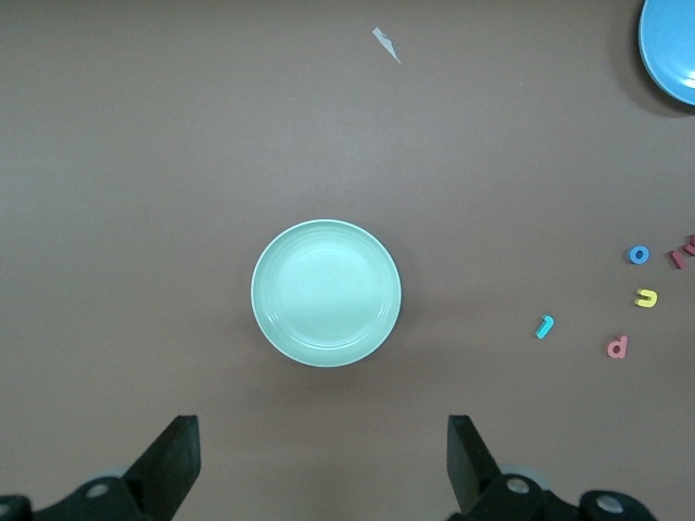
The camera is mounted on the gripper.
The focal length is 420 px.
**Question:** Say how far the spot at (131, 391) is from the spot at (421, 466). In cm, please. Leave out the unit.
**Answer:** 43.0

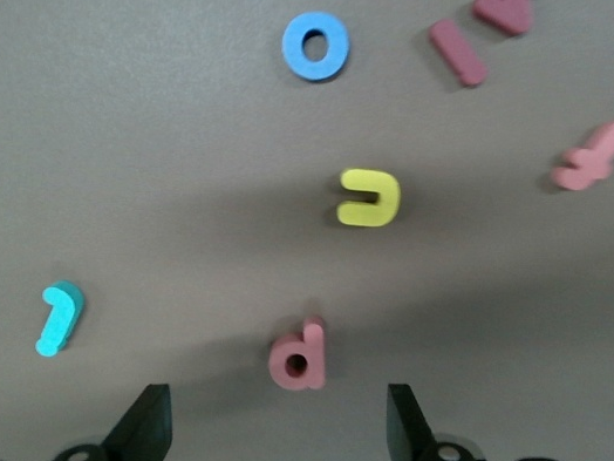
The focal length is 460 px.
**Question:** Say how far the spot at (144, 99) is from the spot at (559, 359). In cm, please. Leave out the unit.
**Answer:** 21.8

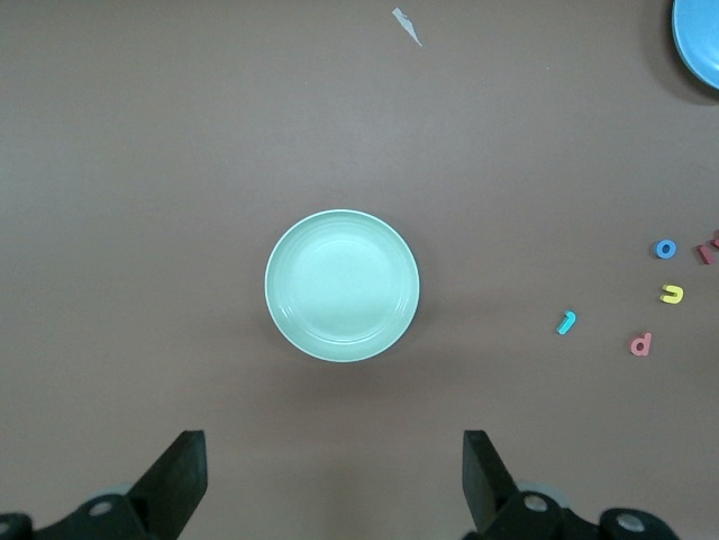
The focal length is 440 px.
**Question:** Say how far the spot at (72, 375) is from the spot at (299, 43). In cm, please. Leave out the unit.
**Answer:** 54.2

